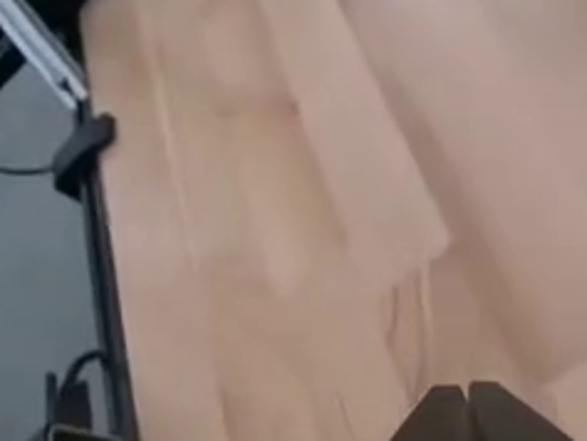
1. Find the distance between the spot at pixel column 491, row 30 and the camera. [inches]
14.7 inches or so.
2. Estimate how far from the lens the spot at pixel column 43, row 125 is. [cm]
Around 63.6 centimeters.
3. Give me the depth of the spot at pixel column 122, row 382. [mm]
439 millimeters.
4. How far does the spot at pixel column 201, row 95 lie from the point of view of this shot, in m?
Depth: 0.511 meters.
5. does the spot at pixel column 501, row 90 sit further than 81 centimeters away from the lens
no
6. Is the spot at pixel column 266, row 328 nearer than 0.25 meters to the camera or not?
no
